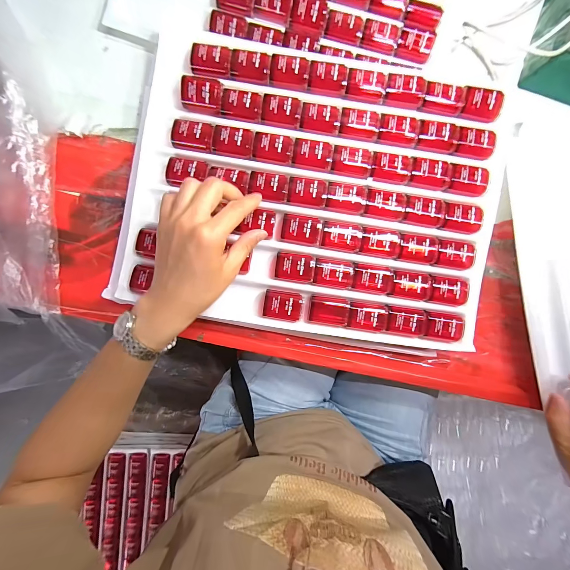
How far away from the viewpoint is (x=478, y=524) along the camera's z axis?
0.539 m

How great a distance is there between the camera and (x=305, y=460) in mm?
291

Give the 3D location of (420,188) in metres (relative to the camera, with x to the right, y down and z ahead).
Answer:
(0.148, -0.106, 0.292)

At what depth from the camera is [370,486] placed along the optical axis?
28.6 cm

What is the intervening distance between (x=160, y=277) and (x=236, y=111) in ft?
0.638

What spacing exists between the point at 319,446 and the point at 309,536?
0.339 ft

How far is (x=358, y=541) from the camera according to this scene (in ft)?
0.706

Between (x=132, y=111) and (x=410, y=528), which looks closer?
(x=410, y=528)

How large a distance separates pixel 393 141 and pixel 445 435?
0.571 metres

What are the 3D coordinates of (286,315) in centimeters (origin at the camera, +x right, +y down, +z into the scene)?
(0.1, 3.3, 28.6)

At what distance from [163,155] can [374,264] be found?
10.38 inches

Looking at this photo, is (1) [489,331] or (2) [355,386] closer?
(1) [489,331]

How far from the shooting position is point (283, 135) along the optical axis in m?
0.284

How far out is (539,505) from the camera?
1.649 feet

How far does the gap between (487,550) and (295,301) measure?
667 millimetres

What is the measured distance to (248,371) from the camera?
402 mm

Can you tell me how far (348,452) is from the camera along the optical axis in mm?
321

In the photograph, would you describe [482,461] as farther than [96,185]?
Yes

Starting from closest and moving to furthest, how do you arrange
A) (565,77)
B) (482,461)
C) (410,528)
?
(410,528) → (565,77) → (482,461)

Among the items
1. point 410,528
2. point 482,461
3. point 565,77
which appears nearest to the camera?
point 410,528

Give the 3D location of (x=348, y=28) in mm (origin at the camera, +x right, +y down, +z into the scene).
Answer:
(74, -296, 308)

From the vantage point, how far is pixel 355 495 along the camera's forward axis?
0.927 feet

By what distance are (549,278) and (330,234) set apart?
0.253 meters
